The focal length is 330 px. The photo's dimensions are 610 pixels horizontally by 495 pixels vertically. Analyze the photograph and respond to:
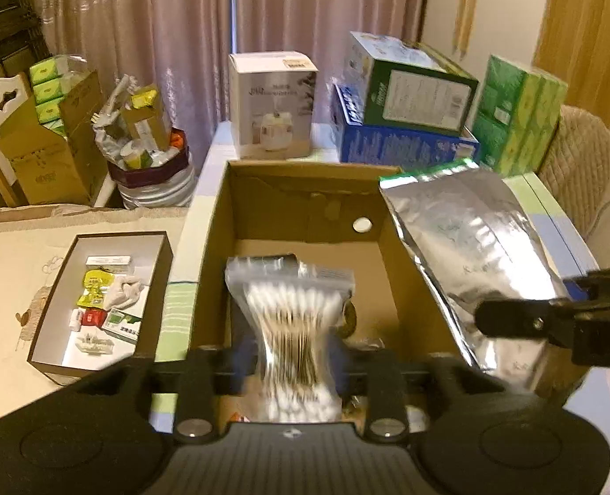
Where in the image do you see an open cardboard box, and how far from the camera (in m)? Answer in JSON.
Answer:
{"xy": [300, 178], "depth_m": 0.387}

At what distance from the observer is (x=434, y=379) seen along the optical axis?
0.08 m

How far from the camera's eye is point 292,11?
1174mm

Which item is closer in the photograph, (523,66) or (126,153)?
(523,66)

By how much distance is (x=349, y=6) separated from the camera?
1152 mm

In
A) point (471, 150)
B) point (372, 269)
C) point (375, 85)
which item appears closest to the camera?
point (372, 269)

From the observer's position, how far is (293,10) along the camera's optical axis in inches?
46.02

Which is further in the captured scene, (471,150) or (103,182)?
(103,182)

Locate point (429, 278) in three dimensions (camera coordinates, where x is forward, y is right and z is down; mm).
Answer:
(184, 73, 18)

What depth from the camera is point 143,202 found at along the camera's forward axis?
1018mm

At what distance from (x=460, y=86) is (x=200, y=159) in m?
1.35

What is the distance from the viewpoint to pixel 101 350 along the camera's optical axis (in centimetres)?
56.4

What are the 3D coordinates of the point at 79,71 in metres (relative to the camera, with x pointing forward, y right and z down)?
(0.905, -0.856, -0.685)

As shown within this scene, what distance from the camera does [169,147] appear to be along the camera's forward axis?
3.365 feet

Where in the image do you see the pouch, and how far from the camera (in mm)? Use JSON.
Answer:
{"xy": [468, 257], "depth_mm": 173}

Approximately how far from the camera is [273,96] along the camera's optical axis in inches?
19.89

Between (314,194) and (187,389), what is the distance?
0.35 meters

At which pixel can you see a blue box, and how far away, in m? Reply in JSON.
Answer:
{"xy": [396, 146], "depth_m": 0.577}

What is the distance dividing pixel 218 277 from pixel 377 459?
0.29 metres

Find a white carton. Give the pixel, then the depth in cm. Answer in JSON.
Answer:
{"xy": [274, 107], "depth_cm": 52.1}

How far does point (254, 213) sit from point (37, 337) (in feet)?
1.67
